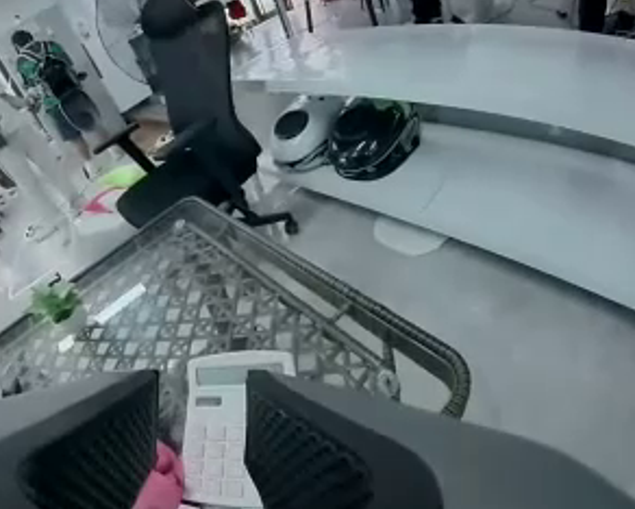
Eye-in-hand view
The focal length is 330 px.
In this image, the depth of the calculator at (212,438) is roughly 12.0in.
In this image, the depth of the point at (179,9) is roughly 35.4in.
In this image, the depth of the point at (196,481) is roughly 11.0in.
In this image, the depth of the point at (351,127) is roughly 51.8in.
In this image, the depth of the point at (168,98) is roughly 47.2in.
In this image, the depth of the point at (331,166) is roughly 57.9in.
